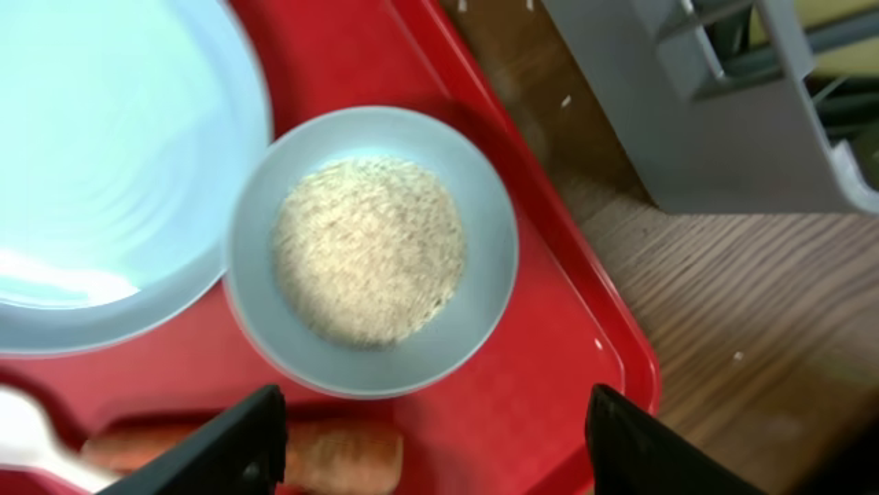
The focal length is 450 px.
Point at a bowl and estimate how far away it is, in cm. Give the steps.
Pixel: (364, 131)
Endpoints: (371, 107), (371, 398)
Span in pixels = 398 − 107 = 291 px
Actual span ≈ 12.2 cm
Distance = focal length × actual span ÷ span in pixels = 450 × 12.2 ÷ 291 = 18.9 cm
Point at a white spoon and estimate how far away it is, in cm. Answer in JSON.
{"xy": [32, 448], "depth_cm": 19.9}
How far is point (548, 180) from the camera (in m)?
0.229
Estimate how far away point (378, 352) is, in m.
0.220
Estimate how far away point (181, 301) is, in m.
0.194
